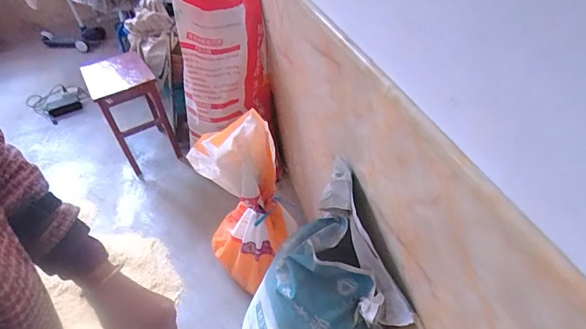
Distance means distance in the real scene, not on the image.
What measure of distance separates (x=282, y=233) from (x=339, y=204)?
43.0 cm

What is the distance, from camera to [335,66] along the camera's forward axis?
794mm

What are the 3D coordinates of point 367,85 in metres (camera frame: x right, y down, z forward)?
(0.123, -0.130, 0.651)

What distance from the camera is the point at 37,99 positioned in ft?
7.23

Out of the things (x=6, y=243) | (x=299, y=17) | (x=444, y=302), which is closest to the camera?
(x=6, y=243)

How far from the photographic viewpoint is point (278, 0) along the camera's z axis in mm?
1077

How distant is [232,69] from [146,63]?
456 mm

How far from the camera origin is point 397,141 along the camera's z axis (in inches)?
24.40

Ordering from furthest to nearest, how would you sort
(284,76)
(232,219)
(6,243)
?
(232,219) → (284,76) → (6,243)

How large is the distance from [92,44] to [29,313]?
2.60m

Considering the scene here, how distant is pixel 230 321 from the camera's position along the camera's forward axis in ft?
4.29

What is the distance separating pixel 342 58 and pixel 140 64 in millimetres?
1154

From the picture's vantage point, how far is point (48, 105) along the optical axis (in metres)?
2.18

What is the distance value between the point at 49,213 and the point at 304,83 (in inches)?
30.44

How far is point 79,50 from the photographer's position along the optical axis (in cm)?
251.4

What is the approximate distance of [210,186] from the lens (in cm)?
189.5

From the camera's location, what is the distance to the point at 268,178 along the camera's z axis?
1.04 m

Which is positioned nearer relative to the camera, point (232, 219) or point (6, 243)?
point (6, 243)

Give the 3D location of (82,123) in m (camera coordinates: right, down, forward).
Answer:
(-1.112, -0.220, 2.085)

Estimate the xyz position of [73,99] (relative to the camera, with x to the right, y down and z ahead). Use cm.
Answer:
(-122.5, -36.0, 219.4)

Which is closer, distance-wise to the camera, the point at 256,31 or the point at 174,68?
the point at 256,31

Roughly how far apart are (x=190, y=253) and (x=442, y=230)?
3.782 feet
